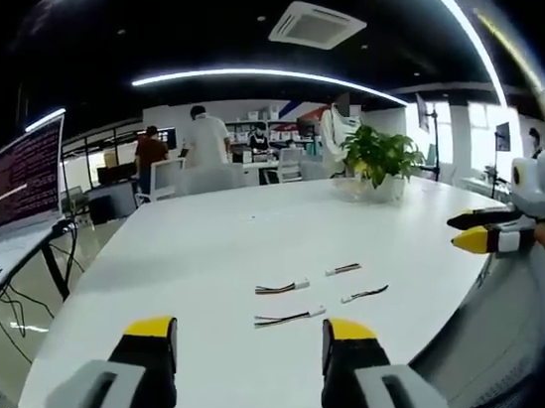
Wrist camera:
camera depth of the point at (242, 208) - 82.0 cm.
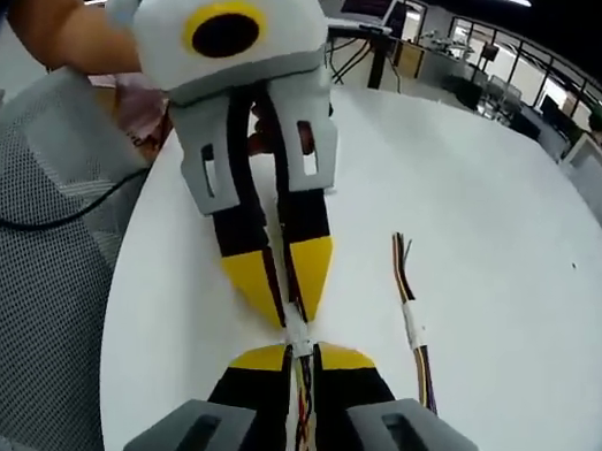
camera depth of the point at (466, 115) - 50.8 cm.
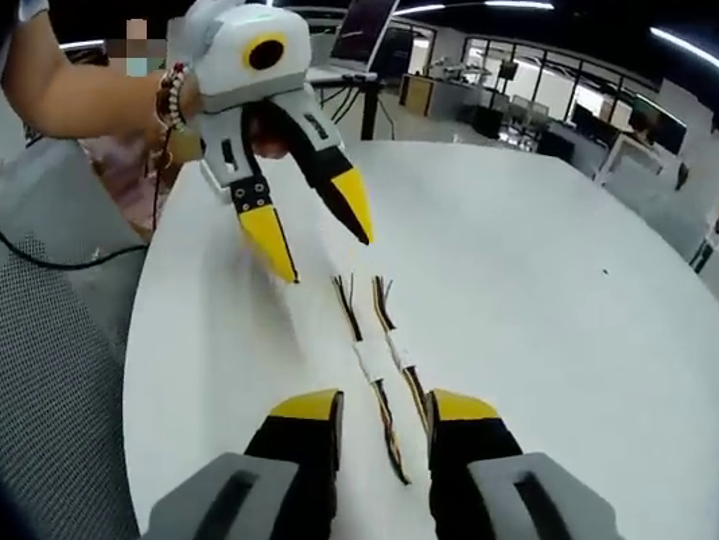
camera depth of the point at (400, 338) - 21.9 cm.
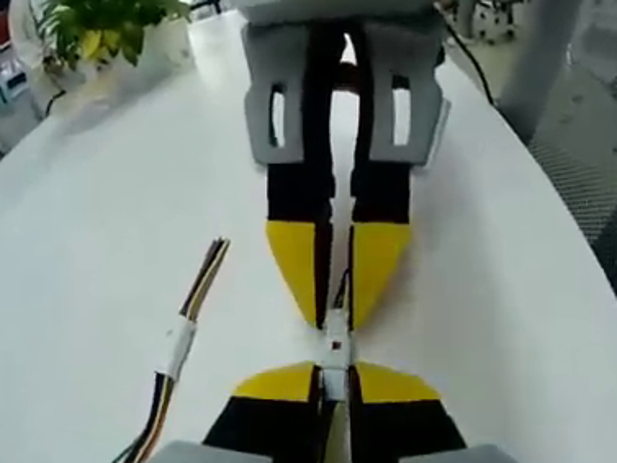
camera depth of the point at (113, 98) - 61.5 cm.
